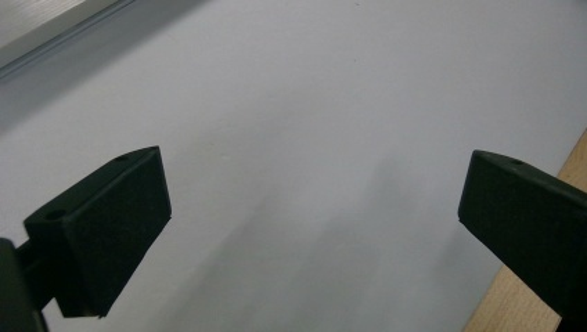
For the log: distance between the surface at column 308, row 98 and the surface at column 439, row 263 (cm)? ~10.1 cm
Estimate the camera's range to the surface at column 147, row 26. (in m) I'd say 0.198 m.
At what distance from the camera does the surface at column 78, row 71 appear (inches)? The camera is 7.1 in from the surface at column 78, row 71.
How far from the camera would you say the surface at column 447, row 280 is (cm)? Its depth is about 11.9 cm.
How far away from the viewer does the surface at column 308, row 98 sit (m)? It's about 0.164 m away.
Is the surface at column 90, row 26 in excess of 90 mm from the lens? Yes
